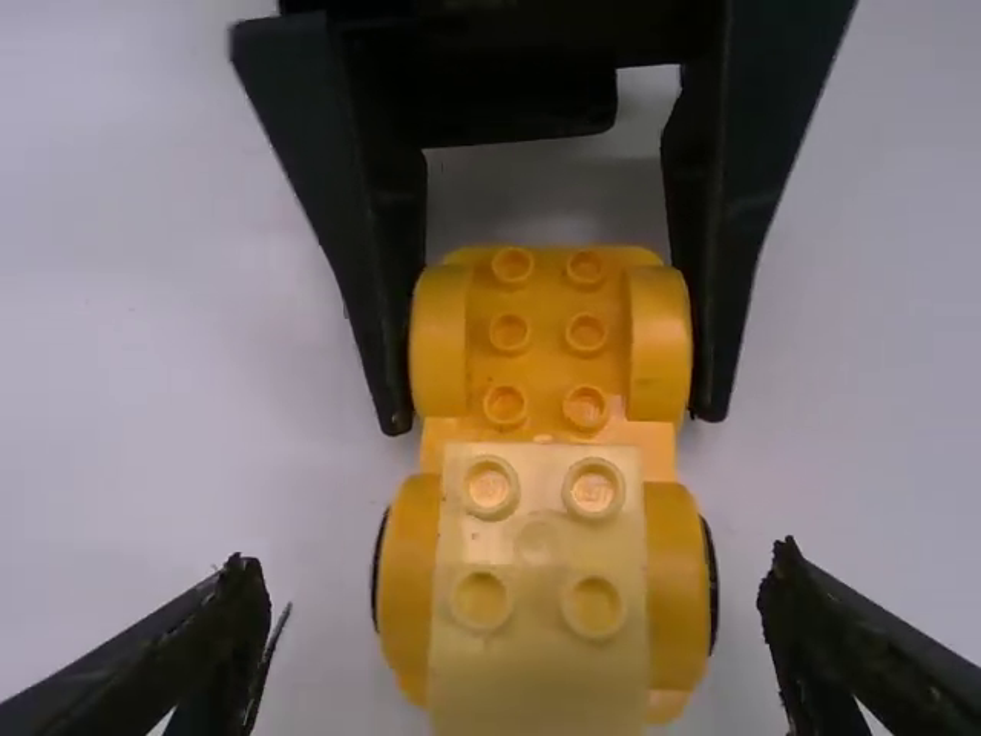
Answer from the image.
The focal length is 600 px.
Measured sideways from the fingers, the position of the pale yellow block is 0.2 inches to the right.
